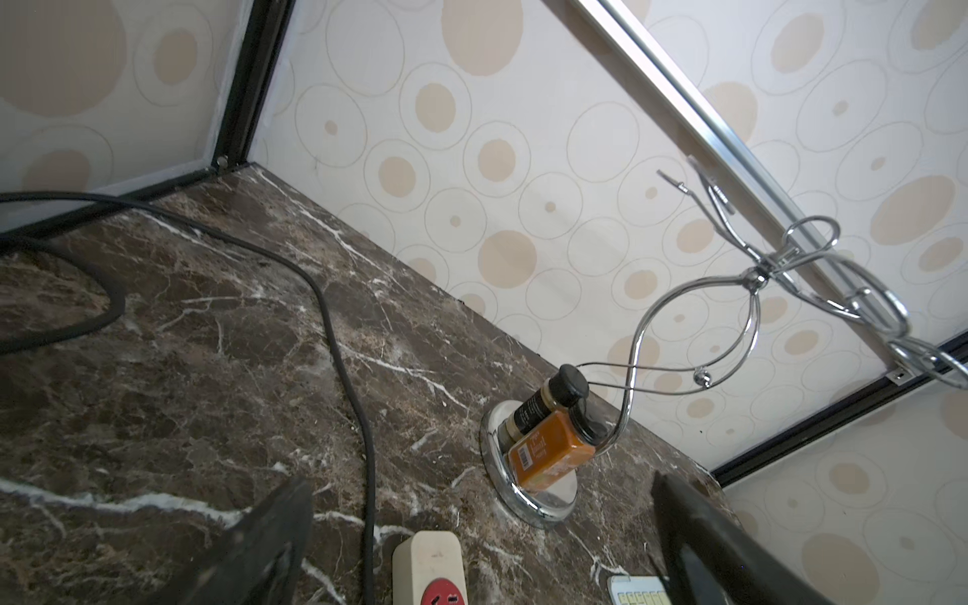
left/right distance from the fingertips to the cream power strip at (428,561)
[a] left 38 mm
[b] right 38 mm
a

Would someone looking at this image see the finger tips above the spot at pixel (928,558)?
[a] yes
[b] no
a

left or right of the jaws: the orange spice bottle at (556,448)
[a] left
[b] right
b

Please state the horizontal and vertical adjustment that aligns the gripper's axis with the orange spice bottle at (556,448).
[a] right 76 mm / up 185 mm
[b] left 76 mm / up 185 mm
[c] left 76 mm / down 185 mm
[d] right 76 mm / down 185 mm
d

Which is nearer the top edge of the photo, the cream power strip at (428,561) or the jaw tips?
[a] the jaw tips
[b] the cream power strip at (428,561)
a

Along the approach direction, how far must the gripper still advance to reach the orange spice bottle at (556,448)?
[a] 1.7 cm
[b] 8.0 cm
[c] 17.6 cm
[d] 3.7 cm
c

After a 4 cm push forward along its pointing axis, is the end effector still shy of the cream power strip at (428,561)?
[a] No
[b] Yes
b

